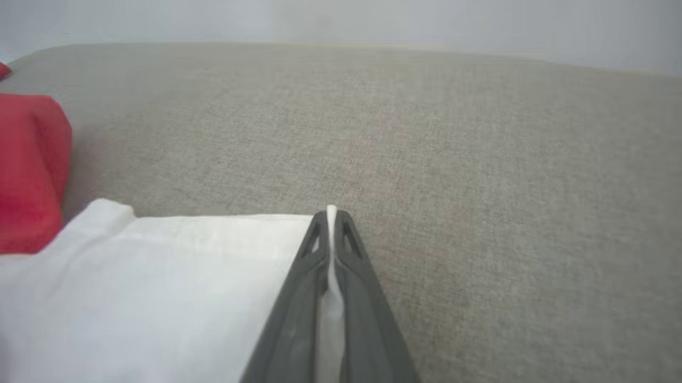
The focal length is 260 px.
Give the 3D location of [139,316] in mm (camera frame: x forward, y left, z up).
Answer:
(84, 66, -42)

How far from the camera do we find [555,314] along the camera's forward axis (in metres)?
0.08

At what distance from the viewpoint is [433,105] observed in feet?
0.49

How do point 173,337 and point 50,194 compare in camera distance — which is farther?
point 50,194

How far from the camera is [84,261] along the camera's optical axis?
0.319 feet

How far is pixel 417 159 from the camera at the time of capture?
4.91 inches

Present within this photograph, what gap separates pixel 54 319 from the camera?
0.08 m

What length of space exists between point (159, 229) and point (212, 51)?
0.20m

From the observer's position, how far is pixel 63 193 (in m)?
0.13

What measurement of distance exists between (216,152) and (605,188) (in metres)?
0.18

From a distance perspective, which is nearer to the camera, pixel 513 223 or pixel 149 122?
pixel 513 223

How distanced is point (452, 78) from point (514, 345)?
151 millimetres

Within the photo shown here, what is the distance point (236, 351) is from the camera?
0.08m

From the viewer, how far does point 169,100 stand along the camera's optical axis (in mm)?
180

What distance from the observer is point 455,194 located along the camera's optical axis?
11.1 cm

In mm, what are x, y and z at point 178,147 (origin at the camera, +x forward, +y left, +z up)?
(147, 91, 24)

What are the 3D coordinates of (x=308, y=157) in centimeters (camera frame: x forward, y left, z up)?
(13.2, 1.5, 1.7)

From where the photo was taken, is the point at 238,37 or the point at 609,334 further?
the point at 238,37

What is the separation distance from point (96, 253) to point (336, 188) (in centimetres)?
9.9

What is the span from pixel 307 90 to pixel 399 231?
4.54 inches

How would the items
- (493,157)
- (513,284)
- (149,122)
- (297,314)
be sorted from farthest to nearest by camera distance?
(149,122), (493,157), (513,284), (297,314)

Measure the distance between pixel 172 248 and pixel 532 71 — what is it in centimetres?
22.8

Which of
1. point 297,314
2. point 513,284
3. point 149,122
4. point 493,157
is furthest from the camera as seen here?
point 149,122
